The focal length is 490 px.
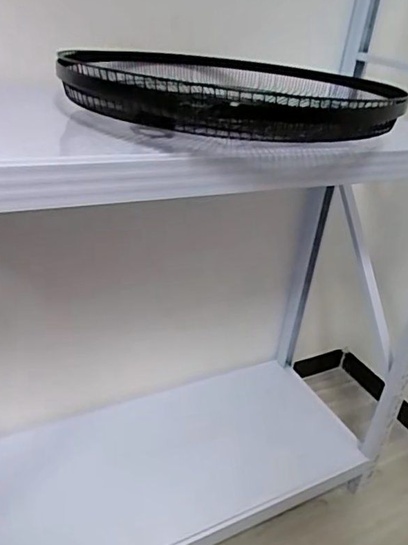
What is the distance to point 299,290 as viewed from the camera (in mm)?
1415

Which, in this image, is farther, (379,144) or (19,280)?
(19,280)

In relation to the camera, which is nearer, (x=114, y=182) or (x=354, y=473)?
(x=114, y=182)

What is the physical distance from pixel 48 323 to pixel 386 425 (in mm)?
818

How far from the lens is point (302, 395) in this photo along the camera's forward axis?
1.351 metres

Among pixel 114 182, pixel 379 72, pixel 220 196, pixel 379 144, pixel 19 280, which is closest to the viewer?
pixel 114 182

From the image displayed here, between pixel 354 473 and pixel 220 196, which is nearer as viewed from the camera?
pixel 220 196

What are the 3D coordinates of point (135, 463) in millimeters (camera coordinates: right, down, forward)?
(-157, 437, 1152)

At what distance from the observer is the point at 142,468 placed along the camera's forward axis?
114.7 cm

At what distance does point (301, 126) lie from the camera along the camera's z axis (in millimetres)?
538

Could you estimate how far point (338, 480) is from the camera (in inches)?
45.25

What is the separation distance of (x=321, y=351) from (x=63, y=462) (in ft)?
2.775

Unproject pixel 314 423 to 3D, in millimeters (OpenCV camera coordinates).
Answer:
(277, 378, 1235)

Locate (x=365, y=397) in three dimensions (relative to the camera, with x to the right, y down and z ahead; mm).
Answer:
(522, 402, 1582)

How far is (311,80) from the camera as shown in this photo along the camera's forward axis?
35.03 inches

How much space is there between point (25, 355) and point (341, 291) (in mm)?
857

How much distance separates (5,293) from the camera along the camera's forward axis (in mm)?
1015

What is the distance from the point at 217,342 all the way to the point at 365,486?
0.535 m

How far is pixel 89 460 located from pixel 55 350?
261 mm

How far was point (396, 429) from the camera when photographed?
1.428 meters

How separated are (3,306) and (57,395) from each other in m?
0.273

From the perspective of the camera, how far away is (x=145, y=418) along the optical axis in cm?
119.8

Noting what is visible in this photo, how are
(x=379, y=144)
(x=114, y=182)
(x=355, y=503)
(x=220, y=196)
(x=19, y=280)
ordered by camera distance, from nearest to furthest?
(x=114, y=182)
(x=220, y=196)
(x=379, y=144)
(x=19, y=280)
(x=355, y=503)
